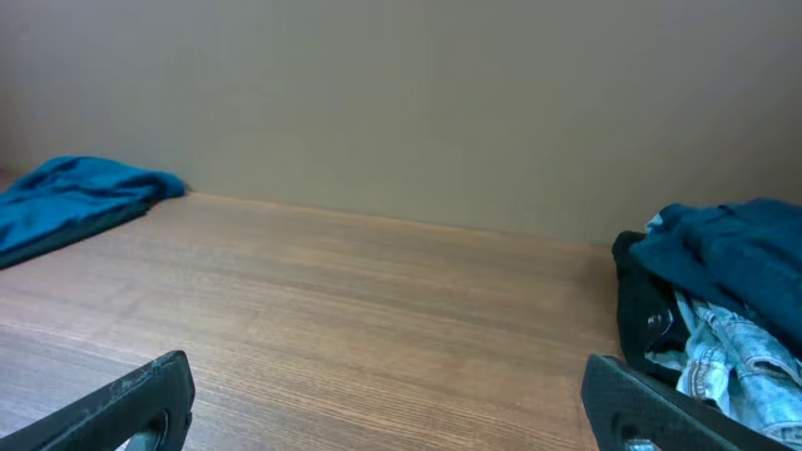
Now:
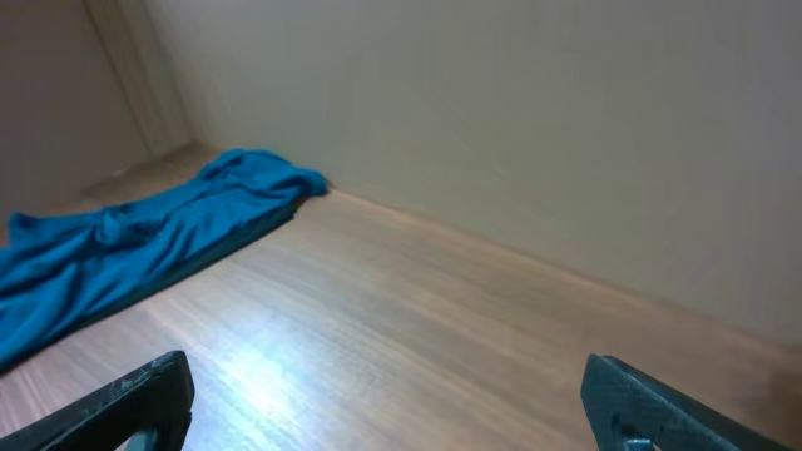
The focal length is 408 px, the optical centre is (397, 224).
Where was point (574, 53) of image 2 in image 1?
[406, 18]
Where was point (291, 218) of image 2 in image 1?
[143, 214]
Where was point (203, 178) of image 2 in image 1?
[21, 187]
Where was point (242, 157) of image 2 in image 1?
[76, 161]
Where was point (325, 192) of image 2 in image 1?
[182, 194]
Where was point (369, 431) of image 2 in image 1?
[257, 351]
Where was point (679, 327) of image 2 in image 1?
[521, 244]
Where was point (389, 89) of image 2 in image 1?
[249, 70]
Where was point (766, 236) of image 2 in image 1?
[559, 150]
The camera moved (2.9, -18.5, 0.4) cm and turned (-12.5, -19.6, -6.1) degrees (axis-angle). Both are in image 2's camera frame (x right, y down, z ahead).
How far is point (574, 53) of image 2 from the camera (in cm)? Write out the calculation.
Match in image 1: (406, 18)
Lens distortion: small
Corrected for the turn = (406, 18) rotated by (12.5, 19.6, 6.1) degrees = (601, -125)
Disparity in y = -125 - 53 = -178 px
Pixels from centre = -125 - 224 = -349 px
Depth = (focal length * move down - pixels from centre * move ahead) / disparity = (408 * (-18.5) - (-349) * 0.4) / (-178) = (-7548 - (-139.6)) / (-178) = -7408.4 / (-178) = 41.6 cm
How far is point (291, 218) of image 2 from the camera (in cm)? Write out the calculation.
Match in image 1: (143, 214)
Lens distortion: small
Corrected for the turn = (143, 214) rotated by (12.5, 19.6, 6.1) degrees = (310, 112)
Disparity in y = 112 - 218 = -106 px
Pixels from centre = 112 - 224 = -112 px
Depth = (focal length * move down - pixels from centre * move ahead) / disparity = (408 * (-18.5) - (-112) * 0.4) / (-106) = (-7548 - (-44.8)) / (-106) = -7503.2 / (-106) = 70.8 cm
